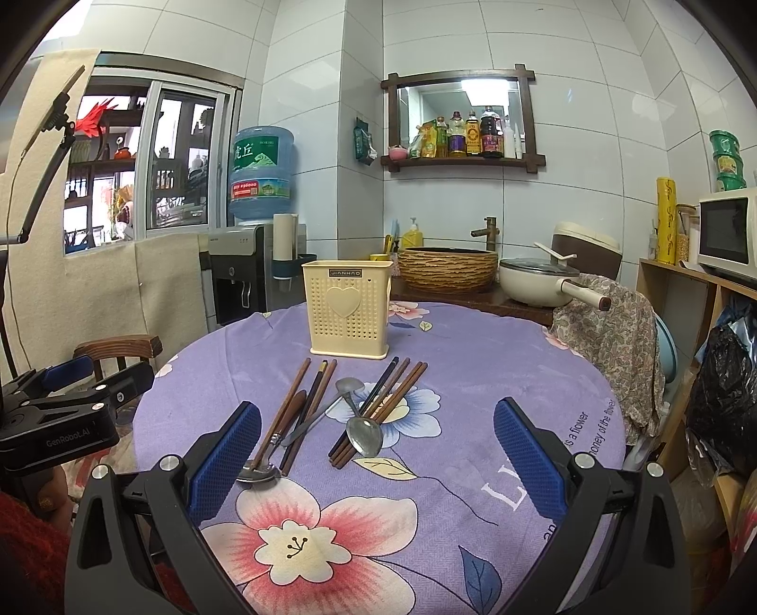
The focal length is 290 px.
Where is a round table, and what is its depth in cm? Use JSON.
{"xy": [473, 360], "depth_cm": 45.6}
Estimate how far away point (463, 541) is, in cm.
15.4
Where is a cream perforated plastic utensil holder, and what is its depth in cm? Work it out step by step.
Position in the image: (349, 308)
Endpoints: (307, 306), (387, 310)
Size in the image = √((387 − 307)² + (310 − 306)²) = 80 px
Physical size ≈ 13.1 cm
Depth = focal length × physical size / size in the image = 290 × 13.1 / 80 = 47.5 cm
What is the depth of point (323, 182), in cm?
105.3
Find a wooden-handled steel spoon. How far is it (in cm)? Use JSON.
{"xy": [260, 471], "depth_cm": 21.7}
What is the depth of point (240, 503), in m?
0.186
